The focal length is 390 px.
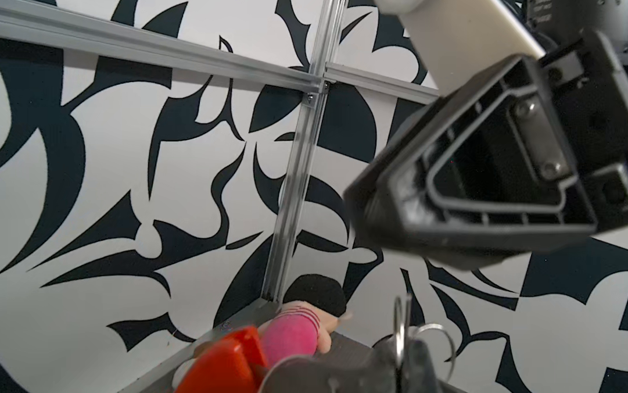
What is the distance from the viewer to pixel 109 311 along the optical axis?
56.6cm

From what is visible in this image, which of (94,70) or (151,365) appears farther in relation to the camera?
(151,365)

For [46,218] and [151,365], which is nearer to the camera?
[46,218]

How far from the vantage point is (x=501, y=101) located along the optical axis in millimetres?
121

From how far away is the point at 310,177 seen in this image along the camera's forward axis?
2.745 ft

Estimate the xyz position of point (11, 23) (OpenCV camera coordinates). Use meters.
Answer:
(-0.226, -0.128, 0.342)

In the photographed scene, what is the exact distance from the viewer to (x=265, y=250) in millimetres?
852

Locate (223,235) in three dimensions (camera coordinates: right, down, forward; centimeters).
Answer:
(-14.1, 5.5, 71.7)

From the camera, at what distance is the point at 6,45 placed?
0.373 m

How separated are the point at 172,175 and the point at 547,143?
52.8cm

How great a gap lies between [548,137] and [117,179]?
1.609ft

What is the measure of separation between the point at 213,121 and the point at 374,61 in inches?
12.84

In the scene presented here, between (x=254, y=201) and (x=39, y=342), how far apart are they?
344mm

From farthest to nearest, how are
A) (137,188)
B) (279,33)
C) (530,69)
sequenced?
(279,33) > (137,188) > (530,69)

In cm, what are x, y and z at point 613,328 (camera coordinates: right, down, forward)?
(51.0, 21.4, 60.4)

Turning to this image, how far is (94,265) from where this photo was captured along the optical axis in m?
0.527

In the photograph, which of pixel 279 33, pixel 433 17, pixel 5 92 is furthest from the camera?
pixel 279 33

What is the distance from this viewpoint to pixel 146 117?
0.511 m

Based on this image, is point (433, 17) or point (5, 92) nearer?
point (433, 17)

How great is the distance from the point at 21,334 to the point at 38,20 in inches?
11.60

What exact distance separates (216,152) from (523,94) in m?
0.560

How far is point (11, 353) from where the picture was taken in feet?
1.573

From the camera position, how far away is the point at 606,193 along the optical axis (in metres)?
0.118
